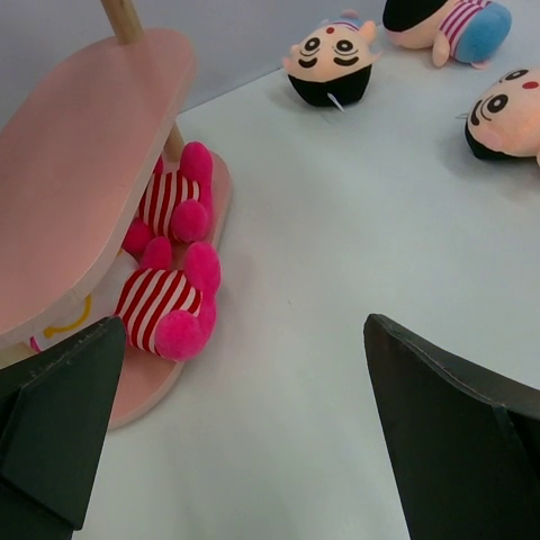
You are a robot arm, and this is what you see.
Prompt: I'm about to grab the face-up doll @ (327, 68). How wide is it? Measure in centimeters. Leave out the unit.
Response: 13.8

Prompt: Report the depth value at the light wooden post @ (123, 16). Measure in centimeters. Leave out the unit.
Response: 45.5

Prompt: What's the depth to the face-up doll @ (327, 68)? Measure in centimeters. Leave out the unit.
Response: 58.9

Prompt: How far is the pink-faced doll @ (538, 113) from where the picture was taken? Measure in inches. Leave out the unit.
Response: 17.2

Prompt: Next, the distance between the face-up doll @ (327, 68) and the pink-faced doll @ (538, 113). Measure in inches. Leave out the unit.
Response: 10.4

